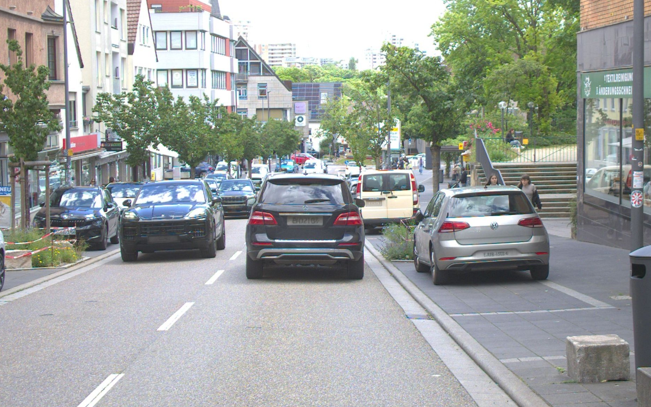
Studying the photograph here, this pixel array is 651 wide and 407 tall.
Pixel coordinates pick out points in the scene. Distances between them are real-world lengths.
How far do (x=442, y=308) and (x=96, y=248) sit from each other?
12.4 m

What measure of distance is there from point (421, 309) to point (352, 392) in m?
6.51

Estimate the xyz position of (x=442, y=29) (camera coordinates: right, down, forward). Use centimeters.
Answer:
(671, -988, 6886)

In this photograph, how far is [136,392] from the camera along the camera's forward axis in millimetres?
9180

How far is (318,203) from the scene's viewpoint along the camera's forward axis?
60.8 ft

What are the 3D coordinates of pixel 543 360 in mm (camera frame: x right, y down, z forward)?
(1938, 1383, 10723)

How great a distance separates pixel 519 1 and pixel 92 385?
55.6 metres

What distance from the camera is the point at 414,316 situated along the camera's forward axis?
14764mm

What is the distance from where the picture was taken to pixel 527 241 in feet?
57.5

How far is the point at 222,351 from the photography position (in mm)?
11445

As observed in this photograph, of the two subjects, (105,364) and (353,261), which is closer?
(105,364)

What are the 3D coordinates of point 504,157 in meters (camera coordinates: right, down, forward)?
(7.01, -1.77, 47.15)

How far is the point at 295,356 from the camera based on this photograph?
1114 cm

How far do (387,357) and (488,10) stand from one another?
58.5 m

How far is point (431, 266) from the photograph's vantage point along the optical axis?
67.3ft

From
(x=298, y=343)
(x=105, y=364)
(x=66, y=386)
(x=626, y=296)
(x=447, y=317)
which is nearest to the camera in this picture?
(x=66, y=386)

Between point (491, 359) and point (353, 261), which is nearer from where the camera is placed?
point (491, 359)

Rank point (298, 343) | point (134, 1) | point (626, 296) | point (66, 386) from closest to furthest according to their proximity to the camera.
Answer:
point (66, 386) < point (298, 343) < point (626, 296) < point (134, 1)

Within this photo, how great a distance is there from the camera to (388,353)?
1137 cm

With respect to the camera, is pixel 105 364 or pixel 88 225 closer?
pixel 105 364

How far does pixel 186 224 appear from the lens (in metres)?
25.1

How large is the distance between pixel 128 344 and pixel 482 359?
3576 millimetres

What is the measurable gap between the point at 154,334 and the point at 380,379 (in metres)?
3.72
